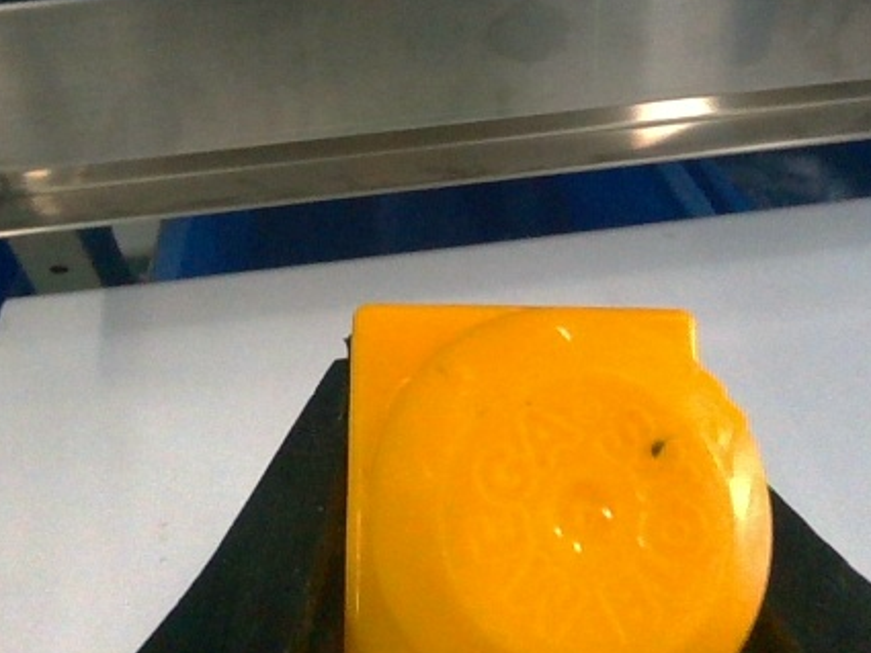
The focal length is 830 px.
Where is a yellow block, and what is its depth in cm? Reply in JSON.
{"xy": [556, 500], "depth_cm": 6.2}
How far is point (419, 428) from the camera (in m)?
0.066
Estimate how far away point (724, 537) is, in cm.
6.1
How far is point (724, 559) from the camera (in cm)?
6.0
